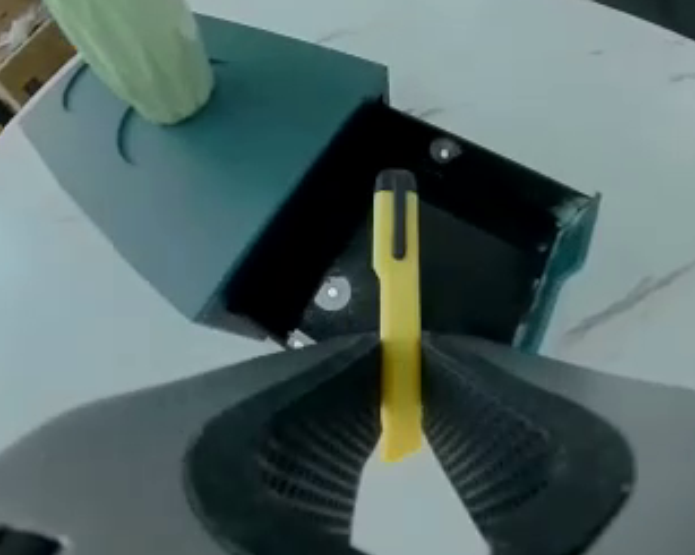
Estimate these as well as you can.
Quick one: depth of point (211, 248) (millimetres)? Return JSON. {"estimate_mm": 139}
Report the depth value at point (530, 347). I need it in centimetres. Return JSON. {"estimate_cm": 14.8}
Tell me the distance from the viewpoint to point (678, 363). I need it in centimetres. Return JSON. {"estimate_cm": 15.0}
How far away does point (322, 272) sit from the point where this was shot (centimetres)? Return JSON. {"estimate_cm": 20.3}
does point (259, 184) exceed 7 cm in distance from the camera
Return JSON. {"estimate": true}
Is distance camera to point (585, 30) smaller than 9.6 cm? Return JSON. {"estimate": false}
